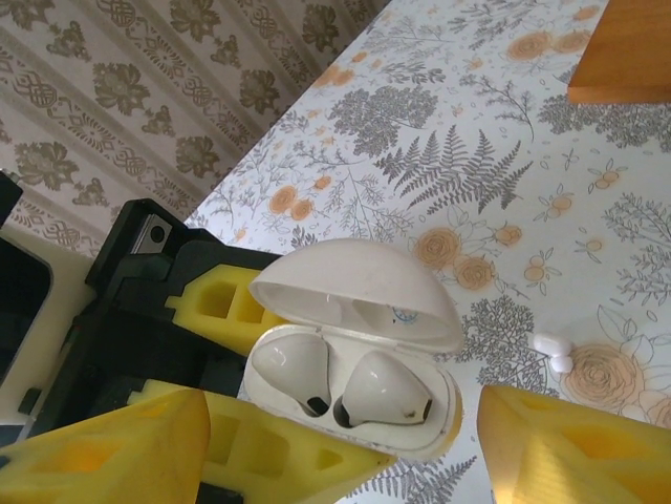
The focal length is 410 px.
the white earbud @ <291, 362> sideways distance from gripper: 1.1 centimetres to the left
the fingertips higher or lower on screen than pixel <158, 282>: lower
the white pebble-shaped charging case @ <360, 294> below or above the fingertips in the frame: above
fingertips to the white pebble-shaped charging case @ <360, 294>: 3.2 centimetres
